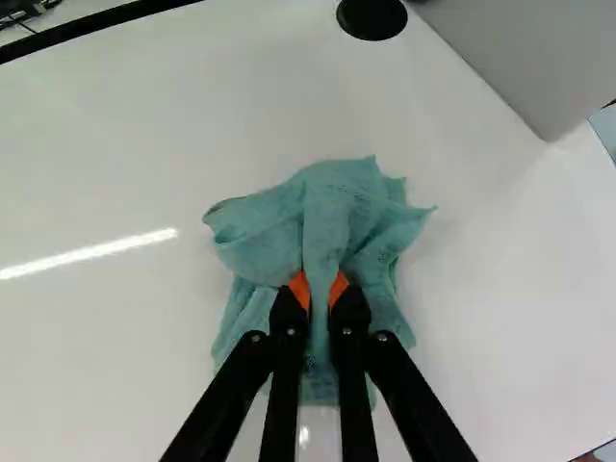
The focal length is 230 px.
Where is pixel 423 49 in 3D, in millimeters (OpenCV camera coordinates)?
(128, -228, 271)

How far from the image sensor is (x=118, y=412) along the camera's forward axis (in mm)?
179

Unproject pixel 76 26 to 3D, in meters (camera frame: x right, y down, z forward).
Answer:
(-0.324, -0.287, 0.287)

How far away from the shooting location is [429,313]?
0.649ft

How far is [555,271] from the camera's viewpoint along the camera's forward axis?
8.02 inches

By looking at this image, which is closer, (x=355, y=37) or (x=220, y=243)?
(x=220, y=243)

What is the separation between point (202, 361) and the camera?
0.189 metres

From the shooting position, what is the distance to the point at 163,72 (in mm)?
266

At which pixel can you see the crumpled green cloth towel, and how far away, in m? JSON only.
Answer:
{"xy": [336, 196], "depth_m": 0.166}

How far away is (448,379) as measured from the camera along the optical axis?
0.603 ft

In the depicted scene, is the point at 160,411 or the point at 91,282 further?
the point at 91,282

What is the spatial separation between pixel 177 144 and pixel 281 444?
0.898 feet

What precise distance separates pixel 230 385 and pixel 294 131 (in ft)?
0.761

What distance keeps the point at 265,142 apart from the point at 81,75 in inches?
9.98

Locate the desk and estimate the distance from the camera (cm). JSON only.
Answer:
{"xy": [115, 367], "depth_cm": 18.9}

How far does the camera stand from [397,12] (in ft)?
0.927

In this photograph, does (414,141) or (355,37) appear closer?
(414,141)

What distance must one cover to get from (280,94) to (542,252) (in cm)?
30.9

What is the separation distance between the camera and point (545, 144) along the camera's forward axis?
0.782 ft
